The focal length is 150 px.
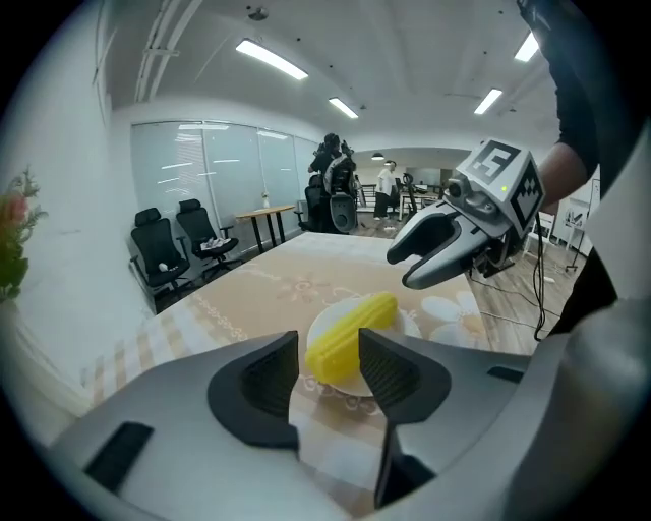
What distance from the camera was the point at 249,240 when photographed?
252.9cm

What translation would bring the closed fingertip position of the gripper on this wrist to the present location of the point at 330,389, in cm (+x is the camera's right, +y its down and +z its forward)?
(-0.5, 9.6, 3.5)

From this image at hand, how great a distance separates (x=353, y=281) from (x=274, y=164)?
314.0cm

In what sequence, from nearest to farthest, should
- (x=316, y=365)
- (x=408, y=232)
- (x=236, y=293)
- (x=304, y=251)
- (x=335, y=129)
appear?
(x=316, y=365) → (x=408, y=232) → (x=236, y=293) → (x=304, y=251) → (x=335, y=129)

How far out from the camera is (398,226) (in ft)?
11.357

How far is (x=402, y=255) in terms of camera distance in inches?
8.20

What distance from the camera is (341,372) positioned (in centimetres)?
14.7

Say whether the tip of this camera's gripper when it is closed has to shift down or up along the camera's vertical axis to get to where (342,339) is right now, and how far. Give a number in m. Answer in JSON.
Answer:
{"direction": "down", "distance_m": 0.032}

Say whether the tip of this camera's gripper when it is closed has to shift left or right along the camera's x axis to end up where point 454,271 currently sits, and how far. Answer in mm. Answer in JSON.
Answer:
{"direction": "right", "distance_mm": 124}

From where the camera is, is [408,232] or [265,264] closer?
[408,232]

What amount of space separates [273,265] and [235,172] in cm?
246.0

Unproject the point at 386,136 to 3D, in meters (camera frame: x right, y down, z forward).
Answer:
(1.700, -3.563, 3.665)

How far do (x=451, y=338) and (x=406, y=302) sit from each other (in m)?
0.098

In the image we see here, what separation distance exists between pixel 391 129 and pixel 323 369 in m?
5.417

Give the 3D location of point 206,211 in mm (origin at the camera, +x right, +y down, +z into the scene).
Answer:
(-1651, -648, 1746)

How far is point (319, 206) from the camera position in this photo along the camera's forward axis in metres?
1.851

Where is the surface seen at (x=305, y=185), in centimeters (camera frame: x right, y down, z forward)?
(-53.5, -176.4, 351.0)

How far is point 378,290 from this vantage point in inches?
11.76

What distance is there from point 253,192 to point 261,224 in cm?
57.3

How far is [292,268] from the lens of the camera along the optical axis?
414 mm

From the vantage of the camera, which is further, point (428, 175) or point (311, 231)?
point (428, 175)

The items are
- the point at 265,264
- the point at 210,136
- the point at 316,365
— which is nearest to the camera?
the point at 316,365

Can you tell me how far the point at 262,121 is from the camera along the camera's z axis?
2132mm

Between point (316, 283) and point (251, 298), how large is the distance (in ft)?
0.474

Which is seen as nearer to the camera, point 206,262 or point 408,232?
point 408,232

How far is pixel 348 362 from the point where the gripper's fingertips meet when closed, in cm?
7.5

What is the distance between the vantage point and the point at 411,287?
0.155 meters
